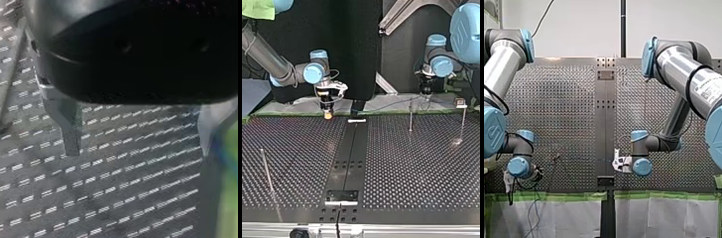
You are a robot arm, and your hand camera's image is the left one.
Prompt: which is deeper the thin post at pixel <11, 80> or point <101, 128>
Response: point <101, 128>

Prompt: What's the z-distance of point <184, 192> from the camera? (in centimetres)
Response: 34 cm

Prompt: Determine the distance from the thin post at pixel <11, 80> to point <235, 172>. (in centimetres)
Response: 26 cm

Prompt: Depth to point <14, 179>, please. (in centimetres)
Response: 27 cm

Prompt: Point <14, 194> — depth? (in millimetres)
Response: 266 mm

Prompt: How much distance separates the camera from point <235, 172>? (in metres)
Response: 0.38 m

